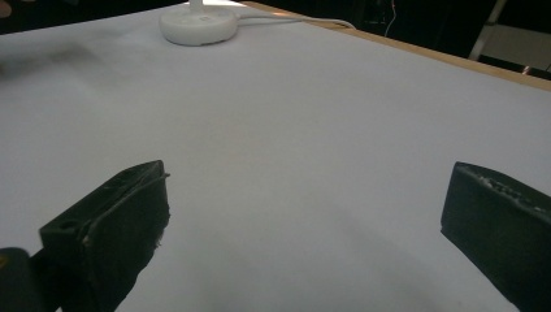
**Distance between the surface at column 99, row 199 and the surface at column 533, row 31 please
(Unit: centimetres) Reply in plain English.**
The surface at column 533, row 31 lies at a distance from the surface at column 99, row 199 of about 170.9cm.

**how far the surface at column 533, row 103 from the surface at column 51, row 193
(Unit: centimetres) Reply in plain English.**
Measured in 3D, the distance from the surface at column 533, row 103 to the surface at column 51, row 193 is 45.6cm.

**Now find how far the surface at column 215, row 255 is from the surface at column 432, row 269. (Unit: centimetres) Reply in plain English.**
The vector from the surface at column 432, row 269 to the surface at column 215, row 255 has a length of 12.5cm.

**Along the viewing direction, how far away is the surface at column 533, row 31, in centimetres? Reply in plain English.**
The range from the camera to the surface at column 533, row 31 is 120.8cm.

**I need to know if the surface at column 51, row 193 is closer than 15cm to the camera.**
no

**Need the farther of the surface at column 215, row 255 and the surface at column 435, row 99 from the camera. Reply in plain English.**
Of the surface at column 215, row 255 and the surface at column 435, row 99, the one sitting further away is the surface at column 435, row 99.

